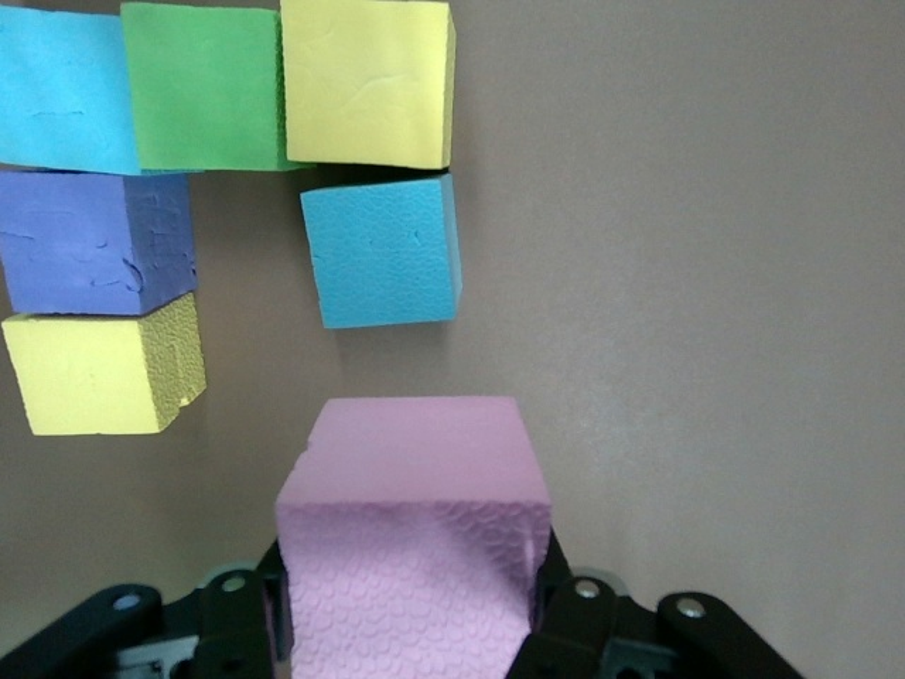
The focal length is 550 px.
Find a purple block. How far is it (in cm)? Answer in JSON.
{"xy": [92, 244], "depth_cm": 23.4}
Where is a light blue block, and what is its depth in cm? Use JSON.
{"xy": [385, 239], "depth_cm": 23.0}
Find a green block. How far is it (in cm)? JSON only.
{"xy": [205, 71], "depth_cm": 20.9}
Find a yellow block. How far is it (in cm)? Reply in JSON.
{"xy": [95, 374], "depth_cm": 25.4}
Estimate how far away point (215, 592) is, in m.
0.111
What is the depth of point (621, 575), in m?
0.348
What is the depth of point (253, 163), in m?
0.220
